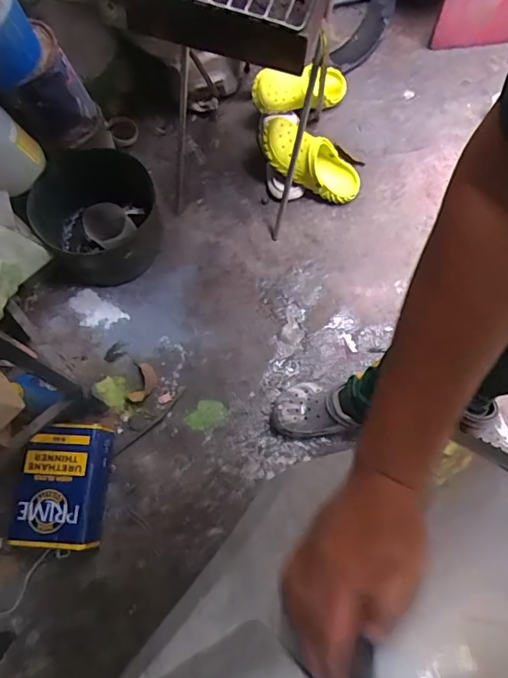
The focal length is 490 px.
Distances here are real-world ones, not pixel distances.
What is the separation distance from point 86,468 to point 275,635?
712mm

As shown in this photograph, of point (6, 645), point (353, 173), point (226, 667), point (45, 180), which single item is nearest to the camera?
point (226, 667)

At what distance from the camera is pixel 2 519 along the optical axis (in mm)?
1081

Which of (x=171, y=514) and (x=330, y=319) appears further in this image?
(x=330, y=319)

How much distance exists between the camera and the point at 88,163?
3.941 ft

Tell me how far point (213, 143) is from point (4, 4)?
62.9 cm

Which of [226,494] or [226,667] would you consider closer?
[226,667]

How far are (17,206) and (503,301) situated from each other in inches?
45.29

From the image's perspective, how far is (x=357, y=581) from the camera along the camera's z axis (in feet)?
1.12

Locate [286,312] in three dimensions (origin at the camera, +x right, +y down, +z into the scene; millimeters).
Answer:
(85, -68, 1269)

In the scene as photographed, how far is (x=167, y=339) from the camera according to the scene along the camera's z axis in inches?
49.04

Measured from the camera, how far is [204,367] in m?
1.21

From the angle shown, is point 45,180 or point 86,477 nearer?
point 86,477

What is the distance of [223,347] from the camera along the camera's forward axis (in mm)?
1228

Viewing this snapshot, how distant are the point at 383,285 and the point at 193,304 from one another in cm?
50.1

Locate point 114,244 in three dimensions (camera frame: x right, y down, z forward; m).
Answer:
(-0.309, -0.210, 1.081)

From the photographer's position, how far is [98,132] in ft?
3.96

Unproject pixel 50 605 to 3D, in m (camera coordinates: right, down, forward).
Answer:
(-0.428, 0.560, 1.027)

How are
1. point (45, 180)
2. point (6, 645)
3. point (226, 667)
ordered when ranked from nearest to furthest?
point (226, 667)
point (6, 645)
point (45, 180)

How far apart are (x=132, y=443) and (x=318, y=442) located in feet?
1.44

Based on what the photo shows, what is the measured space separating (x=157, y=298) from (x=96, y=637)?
76.7 centimetres

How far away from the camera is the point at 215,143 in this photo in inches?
56.35

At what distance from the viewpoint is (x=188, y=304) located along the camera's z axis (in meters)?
1.27
